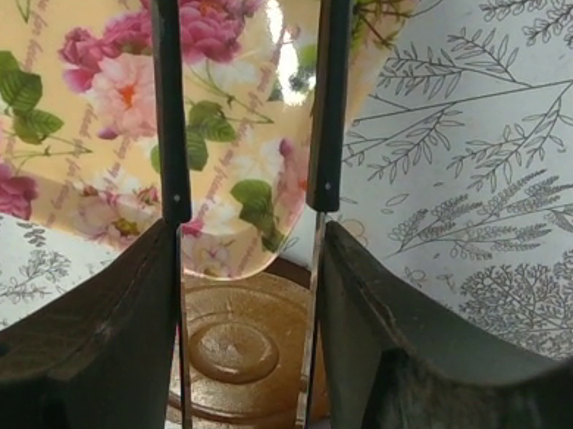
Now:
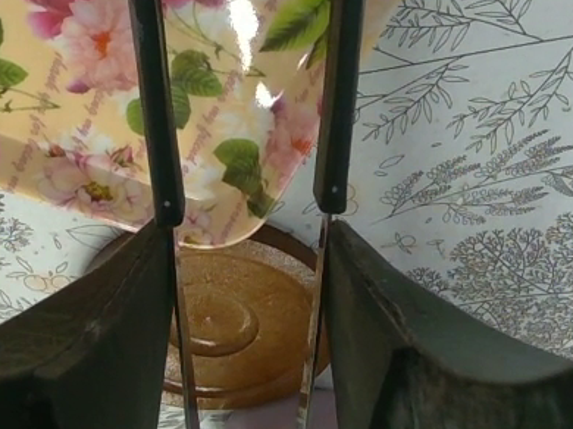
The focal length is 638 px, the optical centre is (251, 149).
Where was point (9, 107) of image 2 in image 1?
[48, 152]
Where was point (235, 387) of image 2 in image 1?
[259, 413]
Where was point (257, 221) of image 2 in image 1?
[270, 254]
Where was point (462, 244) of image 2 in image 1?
[471, 279]
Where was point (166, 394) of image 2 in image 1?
[197, 418]
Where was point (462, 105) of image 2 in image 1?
[460, 147]
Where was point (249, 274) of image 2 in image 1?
[267, 305]
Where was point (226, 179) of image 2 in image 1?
[243, 217]
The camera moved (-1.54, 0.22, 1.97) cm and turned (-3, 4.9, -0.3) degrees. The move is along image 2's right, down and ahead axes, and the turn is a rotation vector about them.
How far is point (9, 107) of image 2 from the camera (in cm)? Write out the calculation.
Same point in image 1: (48, 152)
Lens distortion: small
Without the rotation = (48, 152) rotated by (3, -4.9, 0.3) degrees = (-14, 117)
Parallax in x = -14 - 9 = -23 px
Pixels from centre = -14 - 251 = -265 px
Depth = (focal length * move right - pixels from centre * move ahead) / parallax = (638 * (-1.54) - (-265) * 1.97) / (-23) = (-982.52 - (-522.05)) / (-23) = -460.47 / (-23) = 20.0 cm
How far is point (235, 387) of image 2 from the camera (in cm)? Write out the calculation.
Same point in image 1: (259, 413)
Lens distortion: small
Without the rotation = (259, 413) rotated by (3, -4.9, 0.3) degrees = (203, 375)
Parallax in x = 203 - 235 = -32 px
Pixels from centre = 203 - 251 = -48 px
Depth = (focal length * move right - pixels from centre * move ahead) / parallax = (638 * (-1.54) - (-48) * 1.97) / (-32) = (-982.52 - (-94.56)) / (-32) = -887.96 / (-32) = 27.7 cm
